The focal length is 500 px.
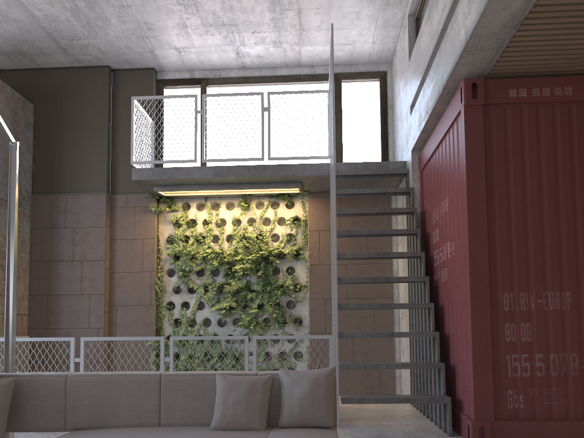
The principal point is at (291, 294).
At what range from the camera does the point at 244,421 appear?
9.79 ft

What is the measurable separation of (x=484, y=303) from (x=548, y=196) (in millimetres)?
1061

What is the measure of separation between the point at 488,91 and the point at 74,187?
5.95 meters

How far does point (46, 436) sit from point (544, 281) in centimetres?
497

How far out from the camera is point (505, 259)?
165 inches

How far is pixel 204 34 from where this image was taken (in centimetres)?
688

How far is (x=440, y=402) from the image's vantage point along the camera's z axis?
4.49m

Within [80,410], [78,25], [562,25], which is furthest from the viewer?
[78,25]

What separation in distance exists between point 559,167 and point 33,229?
6.98 metres

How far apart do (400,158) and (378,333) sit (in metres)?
3.12

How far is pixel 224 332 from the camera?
751 centimetres

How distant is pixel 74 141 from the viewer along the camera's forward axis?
7597 millimetres

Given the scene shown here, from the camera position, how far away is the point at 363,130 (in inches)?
301

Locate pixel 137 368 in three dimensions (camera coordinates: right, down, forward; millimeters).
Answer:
(-2296, 1094, 7416)

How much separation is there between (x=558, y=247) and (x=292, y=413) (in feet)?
9.00

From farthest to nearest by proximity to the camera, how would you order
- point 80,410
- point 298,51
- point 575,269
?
1. point 298,51
2. point 575,269
3. point 80,410

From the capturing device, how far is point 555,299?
4.15m

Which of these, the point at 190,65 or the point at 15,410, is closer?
the point at 15,410

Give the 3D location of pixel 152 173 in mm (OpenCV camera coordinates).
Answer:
(-1872, -1628, 6712)

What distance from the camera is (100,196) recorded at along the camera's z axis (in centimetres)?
750

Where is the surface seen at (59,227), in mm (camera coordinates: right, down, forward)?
(-3494, -1006, 7501)

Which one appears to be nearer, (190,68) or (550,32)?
(550,32)
